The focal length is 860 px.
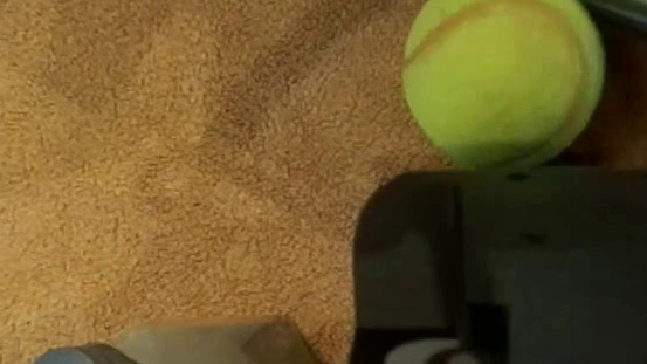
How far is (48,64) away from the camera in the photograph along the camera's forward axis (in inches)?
16.24

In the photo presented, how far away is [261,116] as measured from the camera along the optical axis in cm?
35.1

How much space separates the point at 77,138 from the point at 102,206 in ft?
0.112

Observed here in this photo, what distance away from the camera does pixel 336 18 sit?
33.9cm

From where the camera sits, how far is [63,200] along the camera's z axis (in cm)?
39.7

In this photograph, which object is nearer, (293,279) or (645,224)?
(645,224)

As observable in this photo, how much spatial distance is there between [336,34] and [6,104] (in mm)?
173

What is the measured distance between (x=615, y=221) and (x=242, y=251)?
212mm

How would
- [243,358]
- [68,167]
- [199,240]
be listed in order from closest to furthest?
[243,358], [199,240], [68,167]

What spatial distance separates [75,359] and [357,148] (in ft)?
0.433

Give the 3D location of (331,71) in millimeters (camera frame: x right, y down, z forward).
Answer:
(4, -42, 337)

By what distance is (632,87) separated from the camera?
0.930ft

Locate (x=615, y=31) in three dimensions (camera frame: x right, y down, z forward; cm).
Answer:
(10.1, -5.2, 28.9)

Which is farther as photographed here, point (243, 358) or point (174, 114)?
point (174, 114)

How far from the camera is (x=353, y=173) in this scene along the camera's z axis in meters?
0.327

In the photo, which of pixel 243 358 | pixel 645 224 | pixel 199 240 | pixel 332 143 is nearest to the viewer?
pixel 645 224

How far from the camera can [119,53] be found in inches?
15.44

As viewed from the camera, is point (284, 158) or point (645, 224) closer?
point (645, 224)

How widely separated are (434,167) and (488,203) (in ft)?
0.474

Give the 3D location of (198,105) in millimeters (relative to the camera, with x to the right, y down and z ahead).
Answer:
(-50, -31, 367)

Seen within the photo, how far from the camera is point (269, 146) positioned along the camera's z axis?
0.347 meters

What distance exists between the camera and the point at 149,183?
375mm

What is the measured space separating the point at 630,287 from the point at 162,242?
0.837ft
